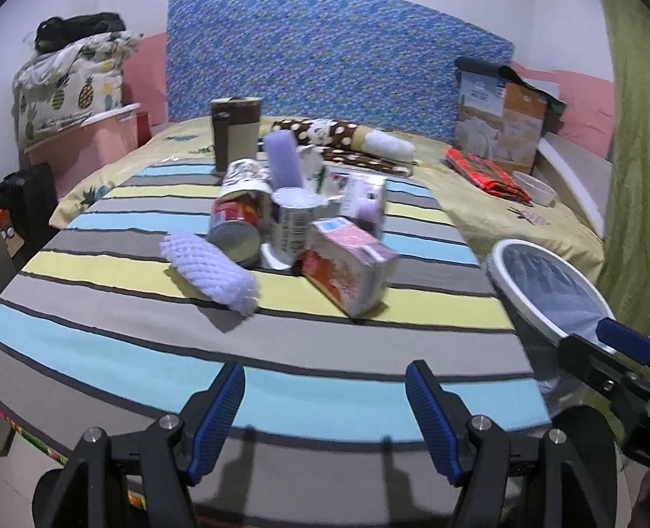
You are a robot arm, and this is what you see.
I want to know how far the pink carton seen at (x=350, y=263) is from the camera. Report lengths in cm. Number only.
20.8
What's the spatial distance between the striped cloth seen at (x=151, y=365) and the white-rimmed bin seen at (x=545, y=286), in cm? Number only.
56.0
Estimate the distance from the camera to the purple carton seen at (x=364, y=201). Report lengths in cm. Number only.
25.8
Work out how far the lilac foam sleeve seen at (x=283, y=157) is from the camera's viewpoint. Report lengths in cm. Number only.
26.5
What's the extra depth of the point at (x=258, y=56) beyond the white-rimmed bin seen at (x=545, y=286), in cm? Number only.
78.0
